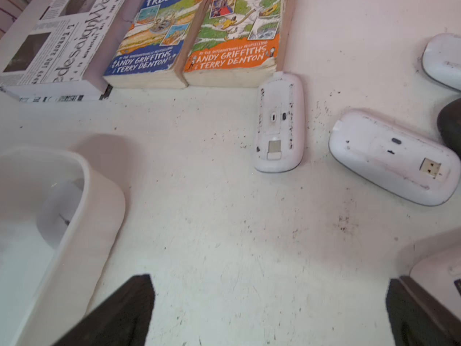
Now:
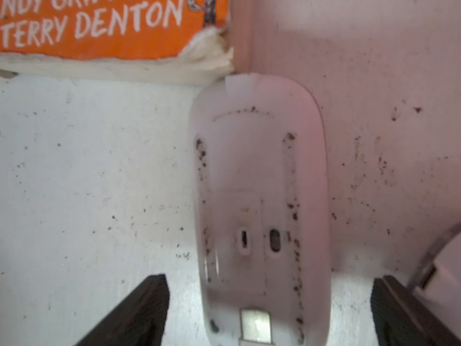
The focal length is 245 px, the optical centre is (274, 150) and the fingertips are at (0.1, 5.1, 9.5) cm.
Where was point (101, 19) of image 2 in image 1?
[237, 60]
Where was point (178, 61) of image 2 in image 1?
[260, 67]
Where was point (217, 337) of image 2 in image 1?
[259, 153]
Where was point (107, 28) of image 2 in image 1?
[238, 61]
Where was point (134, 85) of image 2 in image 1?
[234, 88]
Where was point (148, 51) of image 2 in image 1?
[250, 65]
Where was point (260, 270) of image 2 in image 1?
[278, 125]
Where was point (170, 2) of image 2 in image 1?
[259, 54]
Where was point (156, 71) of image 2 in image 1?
[251, 73]
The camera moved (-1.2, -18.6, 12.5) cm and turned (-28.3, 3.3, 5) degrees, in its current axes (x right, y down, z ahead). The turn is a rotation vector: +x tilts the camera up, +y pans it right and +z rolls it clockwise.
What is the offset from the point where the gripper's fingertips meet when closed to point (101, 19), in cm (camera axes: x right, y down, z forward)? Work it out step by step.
In image 1: (237, 60)
Lens distortion: small, but non-square pixels can throw off triangulation
Estimated depth ~ 9.1 cm
Right of the camera ~ -6.4 cm
Down from the camera ~ -4.5 cm
Offset = (right, down, depth) - fingertips = (-6.4, -4.5, 9.1) - (0.1, 5.1, 9.5) = (-6.5, -9.6, -0.4) cm
Between the fingers? no
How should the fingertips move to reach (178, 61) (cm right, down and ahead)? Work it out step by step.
In image 1: (260, 67)
Lens distortion: small, but non-square pixels can throw off triangulation
Estimated depth ~ 8.4 cm
Right of the camera = (x - centre x) * depth / focal length = (178 - 274) * 8.4 / 245 = -3.3 cm
Down from the camera = (y - centre y) * depth / focal length = (61 - 150) * 8.4 / 245 = -3.1 cm
Offset = (right, down, depth) - fingertips = (-3.3, -3.1, 8.4) - (0.1, 5.1, 9.5) = (-3.4, -8.2, -1.1) cm
Between the fingers? no
